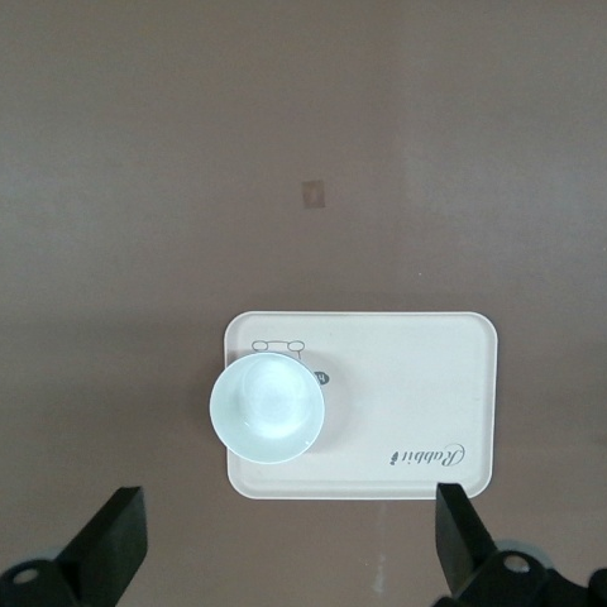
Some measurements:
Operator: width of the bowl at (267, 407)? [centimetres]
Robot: It measures about 11.9 cm.
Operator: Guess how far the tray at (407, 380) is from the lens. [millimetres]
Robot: That's 560 mm.
